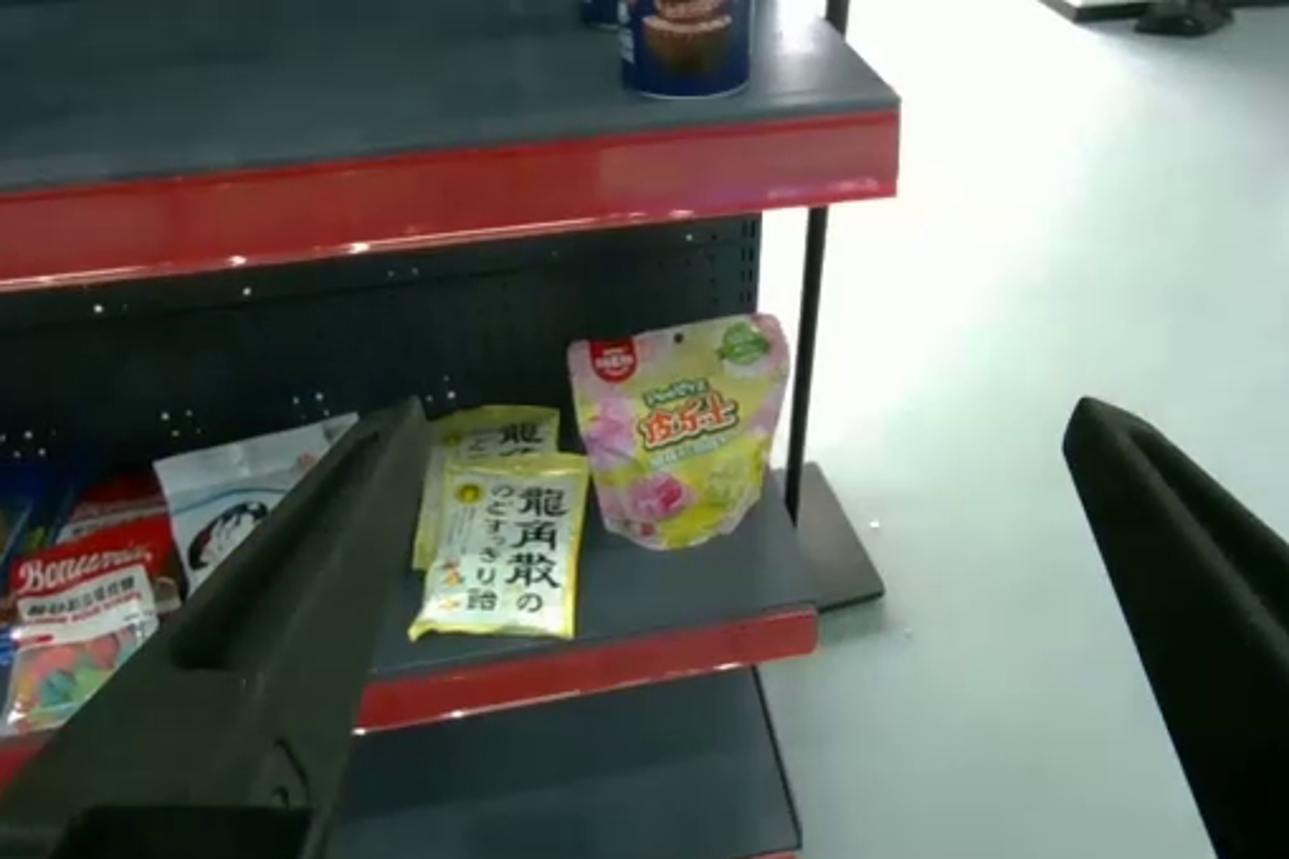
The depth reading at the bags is 68 cm.
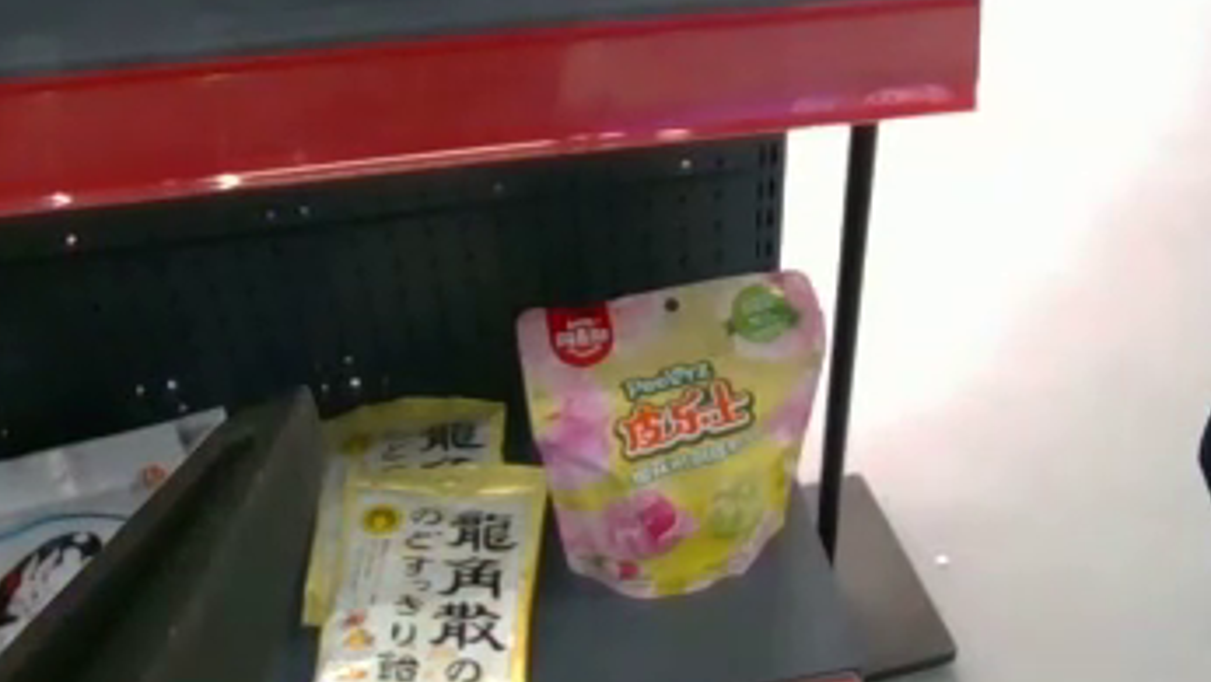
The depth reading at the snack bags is 67 cm.
